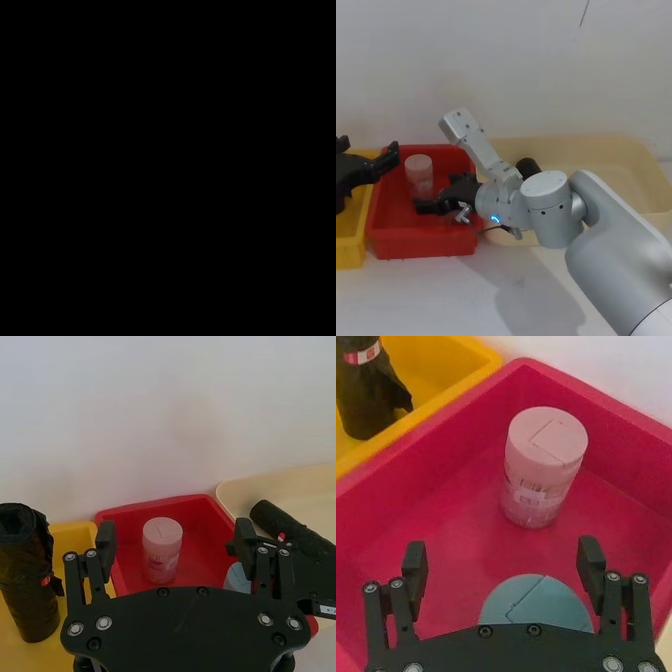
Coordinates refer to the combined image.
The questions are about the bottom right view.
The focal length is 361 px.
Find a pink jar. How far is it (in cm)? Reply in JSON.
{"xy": [543, 468], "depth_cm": 21.1}
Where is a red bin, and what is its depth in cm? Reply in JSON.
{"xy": [633, 463], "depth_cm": 27.1}
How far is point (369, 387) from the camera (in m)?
0.263
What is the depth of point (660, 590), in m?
0.174
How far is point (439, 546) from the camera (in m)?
0.257
